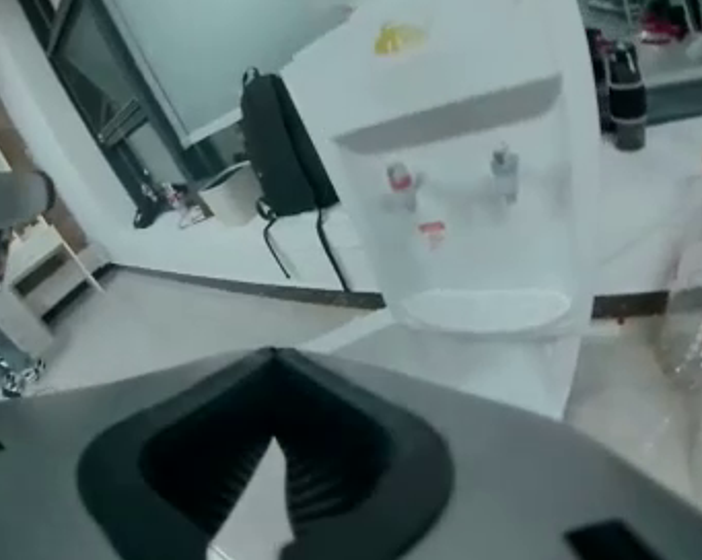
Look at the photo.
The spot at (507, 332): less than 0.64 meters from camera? Yes.
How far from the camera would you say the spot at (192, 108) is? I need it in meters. That's 1.192 meters.
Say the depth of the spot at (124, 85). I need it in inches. 46.5 inches or so.
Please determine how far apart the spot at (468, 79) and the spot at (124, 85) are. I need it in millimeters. 1859 millimeters
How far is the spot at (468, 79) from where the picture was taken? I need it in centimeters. 23.4 centimeters, roughly.
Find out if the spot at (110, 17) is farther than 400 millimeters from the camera Yes.
